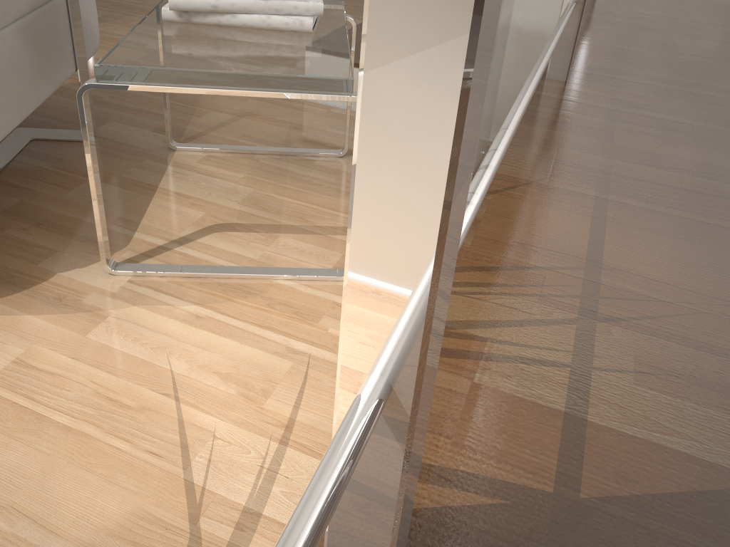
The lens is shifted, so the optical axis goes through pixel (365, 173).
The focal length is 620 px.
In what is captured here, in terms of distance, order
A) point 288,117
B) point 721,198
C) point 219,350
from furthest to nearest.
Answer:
point 288,117 → point 219,350 → point 721,198

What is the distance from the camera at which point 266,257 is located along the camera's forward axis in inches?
48.1

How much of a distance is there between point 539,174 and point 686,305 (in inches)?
8.0

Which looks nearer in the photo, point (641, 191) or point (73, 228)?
point (641, 191)

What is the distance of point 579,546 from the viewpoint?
0.93 ft

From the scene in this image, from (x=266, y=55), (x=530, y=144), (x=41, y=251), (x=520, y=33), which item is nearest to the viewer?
(x=530, y=144)

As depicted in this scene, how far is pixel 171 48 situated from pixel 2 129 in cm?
39

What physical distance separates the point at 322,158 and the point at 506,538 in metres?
1.37

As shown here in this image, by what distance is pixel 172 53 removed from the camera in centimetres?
103

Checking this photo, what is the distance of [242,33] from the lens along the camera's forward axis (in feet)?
3.82

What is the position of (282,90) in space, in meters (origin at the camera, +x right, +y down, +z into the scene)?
(-0.13, -0.13, 0.99)

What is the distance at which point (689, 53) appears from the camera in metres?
1.08

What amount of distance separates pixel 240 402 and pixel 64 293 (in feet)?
1.33

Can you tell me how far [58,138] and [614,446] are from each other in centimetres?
158

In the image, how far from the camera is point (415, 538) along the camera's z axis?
11.1 inches

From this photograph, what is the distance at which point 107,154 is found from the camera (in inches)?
61.1

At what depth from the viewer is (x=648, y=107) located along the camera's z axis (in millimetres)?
818

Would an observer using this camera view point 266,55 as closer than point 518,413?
No

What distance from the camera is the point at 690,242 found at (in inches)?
20.7

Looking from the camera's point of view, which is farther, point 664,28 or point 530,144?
point 664,28

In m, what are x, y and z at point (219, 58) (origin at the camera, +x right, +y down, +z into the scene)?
(-0.24, -0.19, 1.03)

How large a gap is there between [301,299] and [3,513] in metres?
0.52

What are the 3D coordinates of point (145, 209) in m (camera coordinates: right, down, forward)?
(-0.47, 0.08, 1.34)
